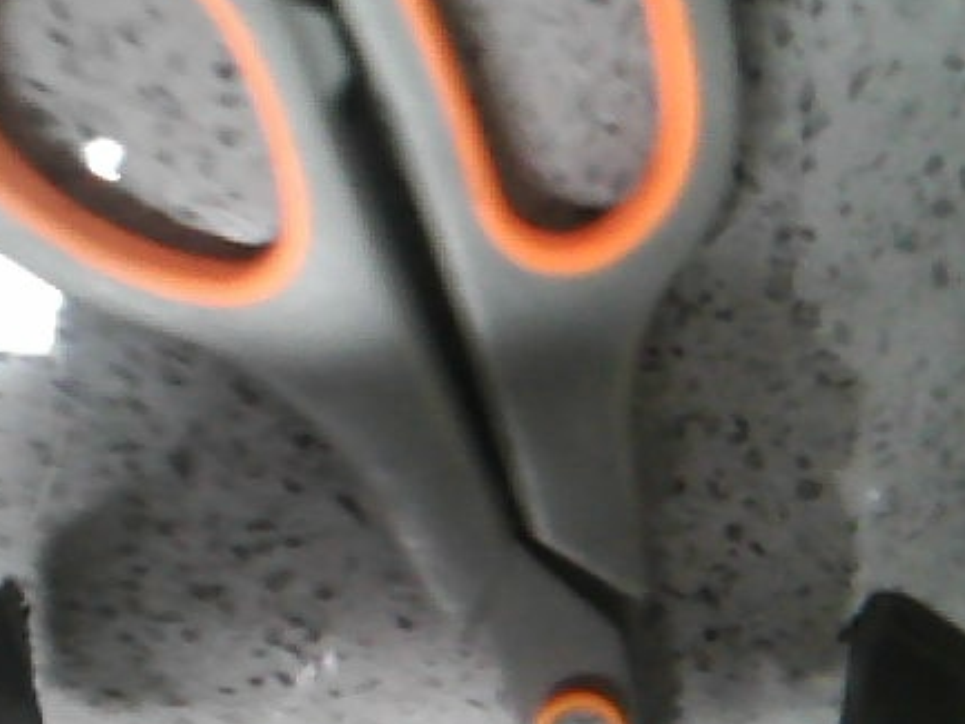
In the tool frame, the scissors's up/down displacement from the approach line is 1.4in up.
Along where the gripper points, the separation between its tips and the scissors is 0.3in.
